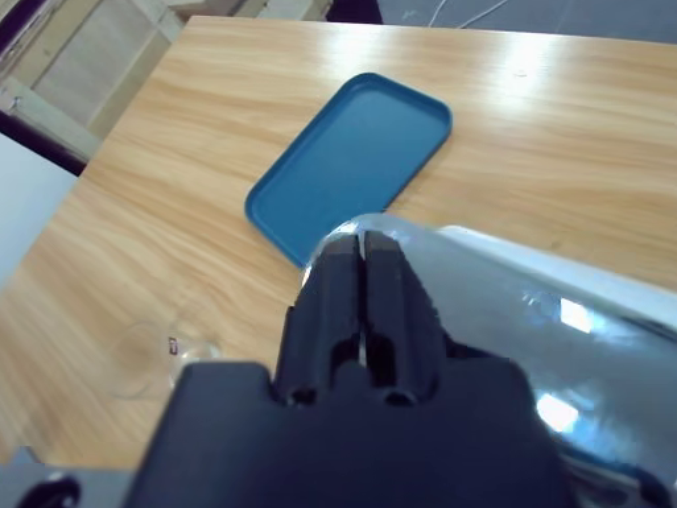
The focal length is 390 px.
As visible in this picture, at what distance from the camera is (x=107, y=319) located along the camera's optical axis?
521mm

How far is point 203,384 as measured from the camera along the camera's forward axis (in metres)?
0.06

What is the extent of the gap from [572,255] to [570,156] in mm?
97

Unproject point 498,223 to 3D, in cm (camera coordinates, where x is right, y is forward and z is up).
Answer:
(14.6, 35.4, 2.8)

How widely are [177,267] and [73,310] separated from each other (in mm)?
187

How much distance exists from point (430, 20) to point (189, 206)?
1442 millimetres

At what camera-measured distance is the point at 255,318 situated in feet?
1.39

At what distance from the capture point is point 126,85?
0.93 metres

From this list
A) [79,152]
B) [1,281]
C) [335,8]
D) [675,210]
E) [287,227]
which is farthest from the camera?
[335,8]

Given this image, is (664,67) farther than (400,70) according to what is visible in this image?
No

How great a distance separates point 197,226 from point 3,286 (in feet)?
1.34

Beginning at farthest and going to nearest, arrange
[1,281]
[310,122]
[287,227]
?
[1,281]
[310,122]
[287,227]

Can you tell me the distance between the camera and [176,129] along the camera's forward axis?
0.62 metres

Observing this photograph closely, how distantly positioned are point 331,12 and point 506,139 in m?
1.29

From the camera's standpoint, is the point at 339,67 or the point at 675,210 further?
the point at 339,67

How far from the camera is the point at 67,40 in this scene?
32.13 inches

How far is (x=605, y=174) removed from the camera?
1.092 feet

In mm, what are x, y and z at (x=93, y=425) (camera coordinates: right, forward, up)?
(-289, 460, -202)

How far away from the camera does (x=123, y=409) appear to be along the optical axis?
0.45 meters

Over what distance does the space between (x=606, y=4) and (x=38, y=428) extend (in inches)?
70.42

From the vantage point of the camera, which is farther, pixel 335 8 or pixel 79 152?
pixel 335 8

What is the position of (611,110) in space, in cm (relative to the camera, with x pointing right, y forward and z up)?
(24.9, 35.2, 13.1)

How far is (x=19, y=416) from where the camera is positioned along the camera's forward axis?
522 mm
